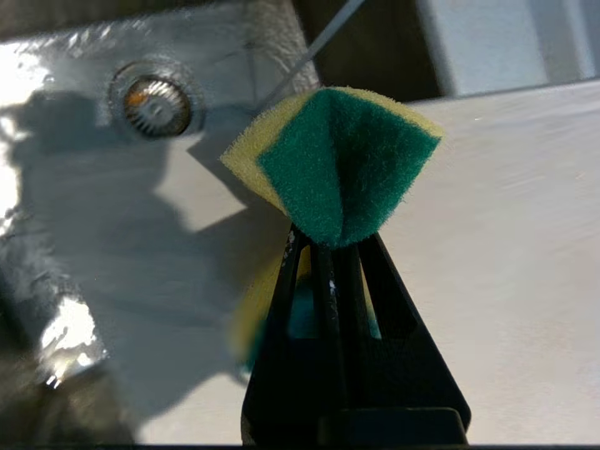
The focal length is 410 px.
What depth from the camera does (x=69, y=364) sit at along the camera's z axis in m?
0.458

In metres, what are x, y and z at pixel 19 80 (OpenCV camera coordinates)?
(-0.315, -0.162, 0.453)

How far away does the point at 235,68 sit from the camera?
56.8 centimetres

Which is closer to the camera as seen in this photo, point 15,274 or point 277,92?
point 15,274

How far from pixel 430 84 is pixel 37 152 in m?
0.449

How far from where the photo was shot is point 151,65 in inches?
20.37

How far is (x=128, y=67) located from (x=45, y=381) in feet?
1.250

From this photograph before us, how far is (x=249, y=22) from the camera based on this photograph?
0.576m

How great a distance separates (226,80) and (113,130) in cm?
16.6

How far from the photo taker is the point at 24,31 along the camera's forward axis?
44.7 cm

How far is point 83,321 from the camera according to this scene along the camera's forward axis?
466 mm

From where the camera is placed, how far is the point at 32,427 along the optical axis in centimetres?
36.8

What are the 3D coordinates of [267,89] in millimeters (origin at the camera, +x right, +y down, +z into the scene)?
(-48, -197, 595)

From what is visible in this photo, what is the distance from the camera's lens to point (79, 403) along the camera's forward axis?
0.454m

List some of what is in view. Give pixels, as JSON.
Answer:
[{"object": "sponge", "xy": [342, 162]}]

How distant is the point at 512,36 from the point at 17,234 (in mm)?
610
